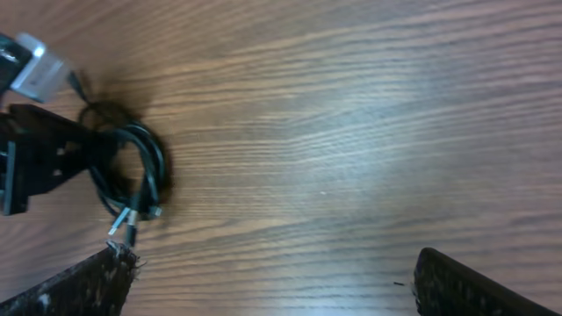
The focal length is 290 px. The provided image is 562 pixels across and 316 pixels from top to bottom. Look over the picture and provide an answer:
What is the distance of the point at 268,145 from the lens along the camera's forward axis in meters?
0.265

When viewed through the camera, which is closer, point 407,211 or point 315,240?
point 407,211

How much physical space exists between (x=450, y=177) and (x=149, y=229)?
0.962 ft

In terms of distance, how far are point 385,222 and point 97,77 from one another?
35.2cm

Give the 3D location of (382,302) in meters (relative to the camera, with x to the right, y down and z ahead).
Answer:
(0.084, 0.119, 0.230)

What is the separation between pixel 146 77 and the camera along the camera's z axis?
313 mm

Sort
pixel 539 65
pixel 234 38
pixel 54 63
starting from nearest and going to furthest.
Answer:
pixel 539 65 < pixel 54 63 < pixel 234 38

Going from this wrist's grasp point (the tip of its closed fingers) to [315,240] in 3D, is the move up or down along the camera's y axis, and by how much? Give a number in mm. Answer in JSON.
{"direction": "down", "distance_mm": 39}

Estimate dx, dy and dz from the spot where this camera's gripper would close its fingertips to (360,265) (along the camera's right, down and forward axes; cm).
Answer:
(6.8, 5.6, 14.2)

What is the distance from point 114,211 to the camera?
0.320 m

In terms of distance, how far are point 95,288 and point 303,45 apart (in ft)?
0.778

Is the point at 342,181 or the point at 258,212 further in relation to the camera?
the point at 258,212

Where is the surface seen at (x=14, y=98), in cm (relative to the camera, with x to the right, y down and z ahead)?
(-35.9, -7.9, 38.4)

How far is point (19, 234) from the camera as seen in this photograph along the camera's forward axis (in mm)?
375

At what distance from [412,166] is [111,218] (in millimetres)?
321

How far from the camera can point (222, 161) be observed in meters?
0.280

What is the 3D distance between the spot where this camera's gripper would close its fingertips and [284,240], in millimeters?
169

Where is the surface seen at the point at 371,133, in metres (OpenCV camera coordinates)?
(0.077, -0.019, 0.235)

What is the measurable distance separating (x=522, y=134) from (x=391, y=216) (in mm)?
109

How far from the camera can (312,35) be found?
0.254 m

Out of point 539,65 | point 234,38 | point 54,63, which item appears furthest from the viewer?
point 234,38

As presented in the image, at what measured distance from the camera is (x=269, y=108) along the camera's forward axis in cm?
26.5

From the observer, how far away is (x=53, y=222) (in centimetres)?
35.6

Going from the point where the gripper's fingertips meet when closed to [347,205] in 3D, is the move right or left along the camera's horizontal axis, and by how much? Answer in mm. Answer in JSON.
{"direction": "right", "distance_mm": 58}

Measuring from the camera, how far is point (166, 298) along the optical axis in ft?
0.979

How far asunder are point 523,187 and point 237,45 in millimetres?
263

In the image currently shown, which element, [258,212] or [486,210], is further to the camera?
[258,212]
